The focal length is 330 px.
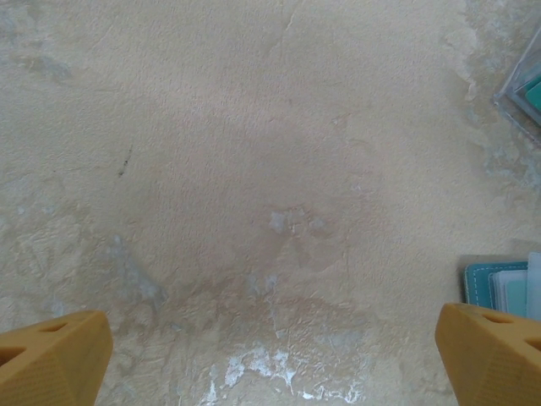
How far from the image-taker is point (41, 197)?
0.134m

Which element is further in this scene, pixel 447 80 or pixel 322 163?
pixel 447 80

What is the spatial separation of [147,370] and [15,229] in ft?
0.252

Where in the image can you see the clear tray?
[524,93]

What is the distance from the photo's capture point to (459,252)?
0.173 metres

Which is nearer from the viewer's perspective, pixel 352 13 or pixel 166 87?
pixel 166 87

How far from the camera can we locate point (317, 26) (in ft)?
0.585

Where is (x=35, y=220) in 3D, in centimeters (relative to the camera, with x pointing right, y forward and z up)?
(-9.4, 13.2, -0.8)

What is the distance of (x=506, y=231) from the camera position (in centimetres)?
18.2

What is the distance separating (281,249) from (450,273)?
92mm

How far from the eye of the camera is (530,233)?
0.609ft

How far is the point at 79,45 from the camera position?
5.83 inches

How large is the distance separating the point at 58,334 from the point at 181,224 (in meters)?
0.072

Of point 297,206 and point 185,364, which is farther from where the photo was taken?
point 297,206

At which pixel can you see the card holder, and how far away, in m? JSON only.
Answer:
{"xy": [488, 286], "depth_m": 0.167}

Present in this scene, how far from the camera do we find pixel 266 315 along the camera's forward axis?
0.478ft

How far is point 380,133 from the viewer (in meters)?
0.175

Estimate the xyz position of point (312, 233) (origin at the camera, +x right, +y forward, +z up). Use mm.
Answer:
(21, 157, -16)
